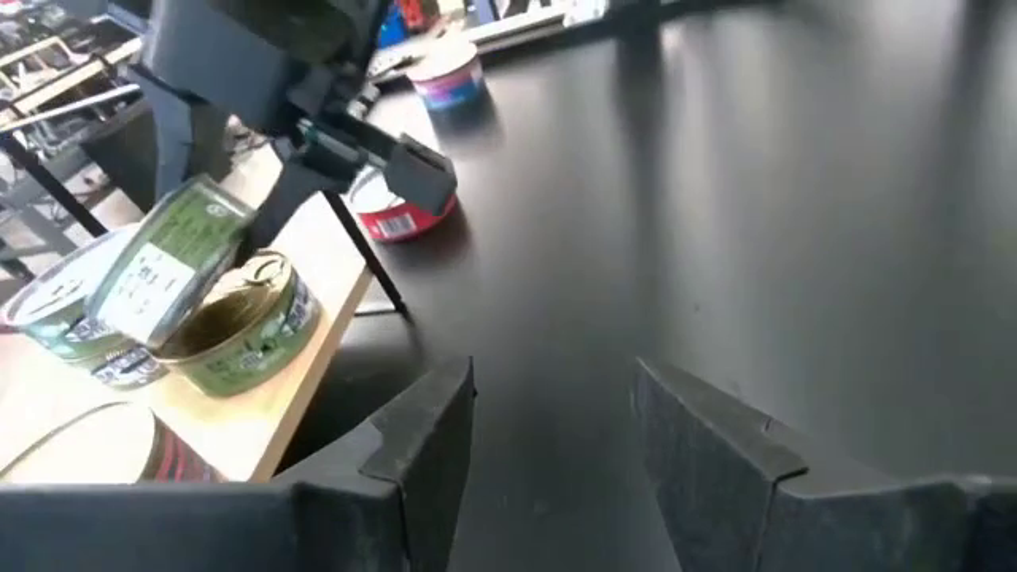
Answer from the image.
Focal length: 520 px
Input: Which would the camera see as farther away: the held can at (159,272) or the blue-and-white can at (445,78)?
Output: The blue-and-white can is the more distant one.
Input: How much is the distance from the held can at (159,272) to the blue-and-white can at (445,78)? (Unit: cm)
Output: Roughly 42.3 cm in a straight line.
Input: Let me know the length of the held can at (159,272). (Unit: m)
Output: 0.080 m, roughly.
